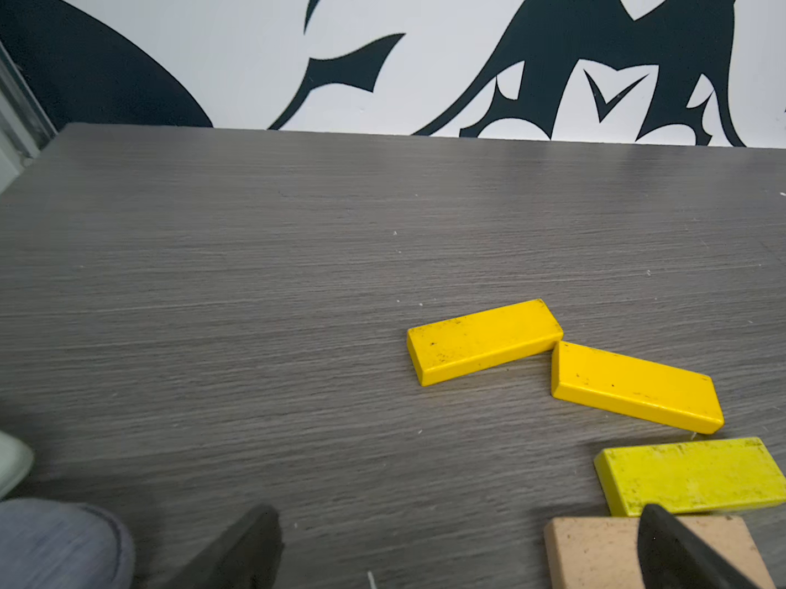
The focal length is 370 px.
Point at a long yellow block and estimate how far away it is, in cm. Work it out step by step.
Location: (625, 385)
Opposite edges: (552, 368), (720, 407)
Apparent size = √((720 − 552)² + (407 − 368)²) = 172 px
True size ≈ 9.3 cm
Depth = focal length × true size / apparent size = 370 × 9.3 / 172 = 20.0 cm
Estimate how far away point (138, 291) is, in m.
0.23
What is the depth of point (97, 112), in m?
0.35
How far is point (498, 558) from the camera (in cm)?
15.6
